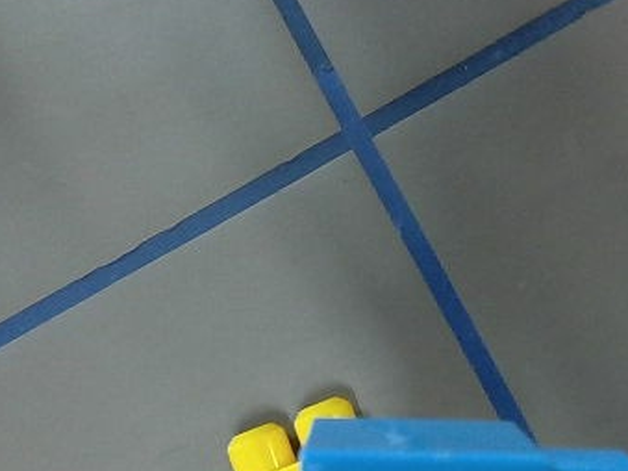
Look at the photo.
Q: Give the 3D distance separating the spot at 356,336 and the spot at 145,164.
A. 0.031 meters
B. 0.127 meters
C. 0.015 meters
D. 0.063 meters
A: B
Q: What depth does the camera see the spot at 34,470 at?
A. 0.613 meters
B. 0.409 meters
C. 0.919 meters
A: B
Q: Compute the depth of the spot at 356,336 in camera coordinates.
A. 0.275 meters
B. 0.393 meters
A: B
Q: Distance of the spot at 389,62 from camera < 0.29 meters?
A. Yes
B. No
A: B
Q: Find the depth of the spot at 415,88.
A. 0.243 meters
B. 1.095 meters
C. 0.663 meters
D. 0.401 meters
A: D
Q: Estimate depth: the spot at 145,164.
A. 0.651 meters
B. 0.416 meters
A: B
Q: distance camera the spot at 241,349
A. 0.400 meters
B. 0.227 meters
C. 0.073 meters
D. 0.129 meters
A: A
